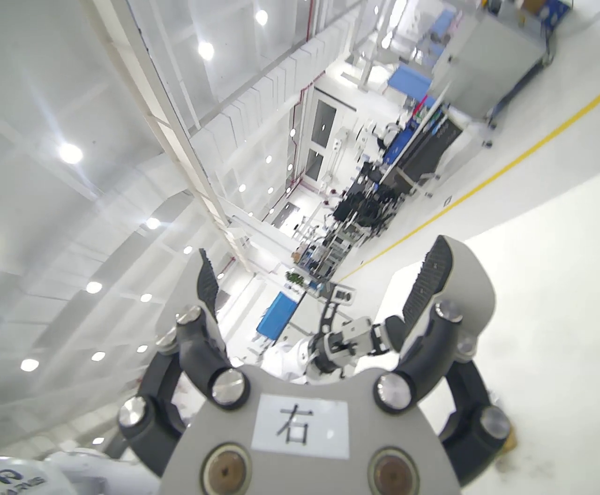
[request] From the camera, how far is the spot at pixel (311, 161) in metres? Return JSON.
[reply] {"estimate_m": 5.92}
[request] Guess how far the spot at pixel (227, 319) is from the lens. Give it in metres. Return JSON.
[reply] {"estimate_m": 5.67}
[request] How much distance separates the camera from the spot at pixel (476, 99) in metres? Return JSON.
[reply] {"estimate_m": 2.43}
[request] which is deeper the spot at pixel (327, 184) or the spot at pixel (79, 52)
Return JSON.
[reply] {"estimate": "spot at pixel (327, 184)"}
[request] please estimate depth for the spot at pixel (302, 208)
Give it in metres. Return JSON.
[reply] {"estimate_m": 5.87}
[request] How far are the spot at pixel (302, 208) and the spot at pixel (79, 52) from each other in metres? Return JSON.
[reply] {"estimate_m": 4.67}
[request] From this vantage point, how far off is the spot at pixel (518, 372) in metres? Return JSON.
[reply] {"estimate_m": 0.27}
